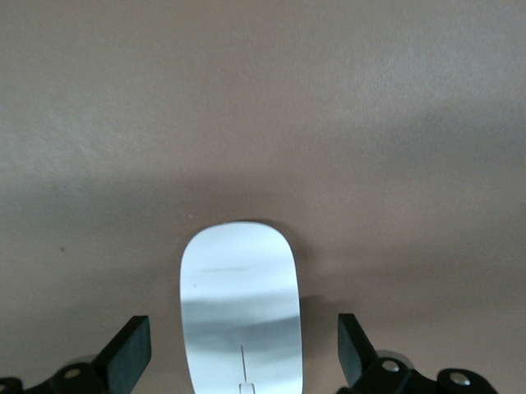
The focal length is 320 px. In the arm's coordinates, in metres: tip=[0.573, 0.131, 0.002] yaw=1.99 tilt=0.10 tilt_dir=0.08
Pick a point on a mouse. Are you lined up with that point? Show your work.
Mouse: at (240, 304)
Where the gripper would land: (245, 320)
Gap right in the picture ≈ -0.002 m
Gap up in the picture ≈ 0.010 m
Picture right, in the arm's axes = (cos(yaw), sin(yaw)) = (cos(1.99), sin(1.99)) = (-0.407, 0.913)
Picture up, in the arm's axes = (-sin(yaw), cos(yaw)) = (-0.913, -0.407)
Move = gap right * picture right + gap up * picture up = -0.002 * (-0.407, 0.913) + 0.010 * (-0.913, -0.407) = (-0.008, -0.006) m
Goal = tip + move = (0.573, 0.131) + (-0.008, -0.006) = (0.565, 0.125) m
Length of the move = sqrt((-0.008)^2 + (-0.006)^2) = 0.010 m
Lined up (within 0.02 m)? 0.010 < 0.02, so yes
